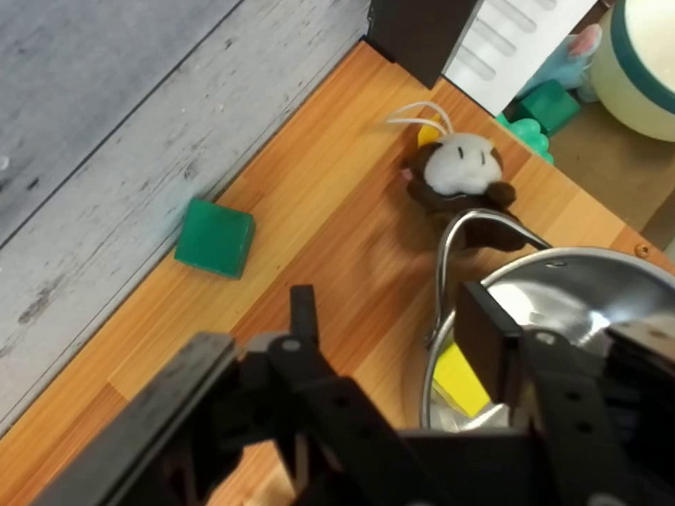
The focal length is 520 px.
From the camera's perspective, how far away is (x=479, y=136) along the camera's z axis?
290 mm

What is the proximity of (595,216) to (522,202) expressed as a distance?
4.2cm

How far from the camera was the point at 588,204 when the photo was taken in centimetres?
30.5

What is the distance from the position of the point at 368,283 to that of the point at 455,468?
0.225 m

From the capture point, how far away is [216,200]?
1.032 ft

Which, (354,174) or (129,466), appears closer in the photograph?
(129,466)

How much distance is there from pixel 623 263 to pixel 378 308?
0.129 meters

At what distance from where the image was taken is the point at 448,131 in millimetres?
312

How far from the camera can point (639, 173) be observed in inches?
16.42

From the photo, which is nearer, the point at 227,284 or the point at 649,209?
the point at 227,284

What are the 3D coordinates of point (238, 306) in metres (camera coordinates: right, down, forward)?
(-0.060, 0.033, 0.309)

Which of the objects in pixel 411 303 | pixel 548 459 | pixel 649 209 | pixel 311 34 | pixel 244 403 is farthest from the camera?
pixel 649 209

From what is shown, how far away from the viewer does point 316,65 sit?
29.0 centimetres

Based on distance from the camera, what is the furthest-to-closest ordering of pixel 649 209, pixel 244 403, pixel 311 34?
pixel 649 209
pixel 311 34
pixel 244 403

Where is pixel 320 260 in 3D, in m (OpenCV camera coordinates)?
(-0.010, 0.004, 0.310)

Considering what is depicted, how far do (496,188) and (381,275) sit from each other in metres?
0.081

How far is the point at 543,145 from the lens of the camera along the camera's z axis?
388 millimetres

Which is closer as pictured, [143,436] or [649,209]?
[143,436]

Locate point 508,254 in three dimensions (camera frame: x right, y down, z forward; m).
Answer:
(0.097, 0.001, 0.300)

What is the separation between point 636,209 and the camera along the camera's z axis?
1.345ft

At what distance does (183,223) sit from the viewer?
296mm

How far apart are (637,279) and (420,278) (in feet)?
0.364

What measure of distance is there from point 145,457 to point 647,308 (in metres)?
0.241
